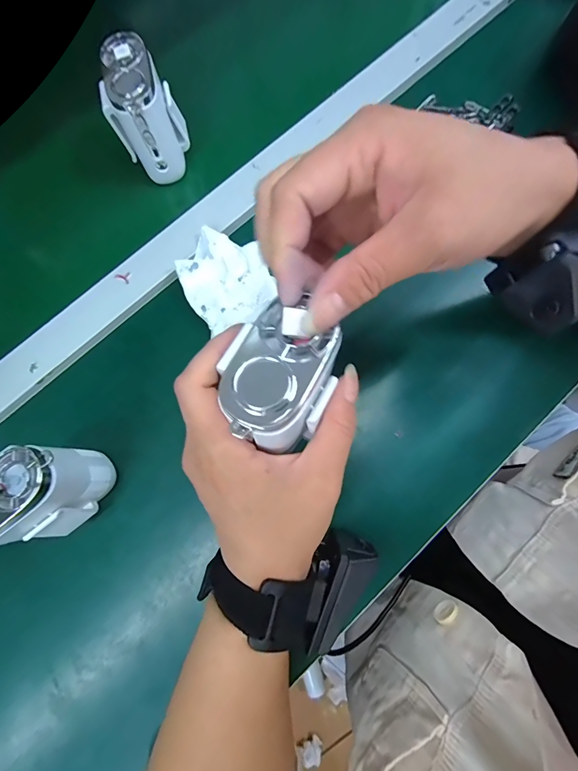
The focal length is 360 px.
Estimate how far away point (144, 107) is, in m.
0.277
